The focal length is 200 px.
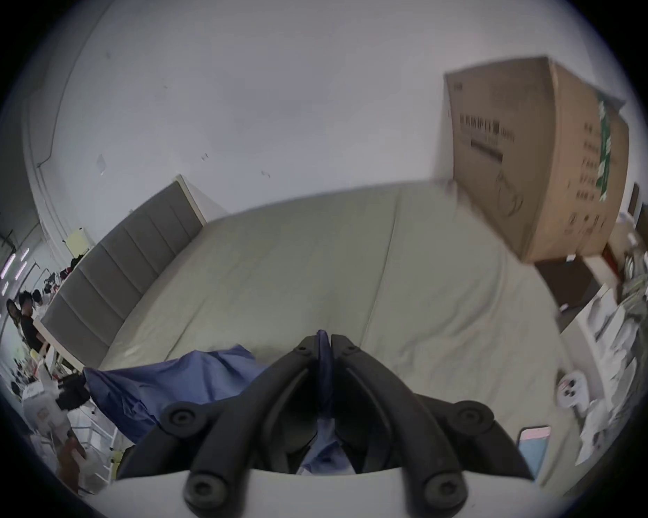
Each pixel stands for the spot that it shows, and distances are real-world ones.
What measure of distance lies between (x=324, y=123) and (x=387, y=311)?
2.592ft

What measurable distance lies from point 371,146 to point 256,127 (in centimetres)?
54.2

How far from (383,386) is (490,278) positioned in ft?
1.501

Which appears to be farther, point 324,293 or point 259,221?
point 259,221

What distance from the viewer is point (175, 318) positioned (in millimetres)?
513

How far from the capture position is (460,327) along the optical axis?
0.298 m

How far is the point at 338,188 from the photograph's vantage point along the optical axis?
3.041ft

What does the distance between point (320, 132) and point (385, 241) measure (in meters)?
0.585

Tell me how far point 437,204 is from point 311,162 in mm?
585

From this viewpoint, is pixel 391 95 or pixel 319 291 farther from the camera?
pixel 391 95

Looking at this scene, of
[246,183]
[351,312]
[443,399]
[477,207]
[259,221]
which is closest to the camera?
[443,399]

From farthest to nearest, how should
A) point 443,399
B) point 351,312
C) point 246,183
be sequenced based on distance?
point 246,183 → point 351,312 → point 443,399

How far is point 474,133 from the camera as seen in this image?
46.0 centimetres

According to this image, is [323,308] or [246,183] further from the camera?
[246,183]

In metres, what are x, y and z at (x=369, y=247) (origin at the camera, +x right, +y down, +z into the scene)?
(0.126, -0.031, 0.536)

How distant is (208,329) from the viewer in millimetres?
449

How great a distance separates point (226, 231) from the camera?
924 millimetres

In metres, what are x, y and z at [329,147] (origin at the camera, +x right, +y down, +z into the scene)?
(0.025, -0.501, 0.802)

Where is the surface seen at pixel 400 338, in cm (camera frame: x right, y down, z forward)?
(14.0, 14.4, 32.5)

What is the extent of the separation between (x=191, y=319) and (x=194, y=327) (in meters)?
0.046

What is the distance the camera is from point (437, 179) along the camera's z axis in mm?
787

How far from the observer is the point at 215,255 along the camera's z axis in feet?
2.479

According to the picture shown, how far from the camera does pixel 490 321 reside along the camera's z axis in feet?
0.924
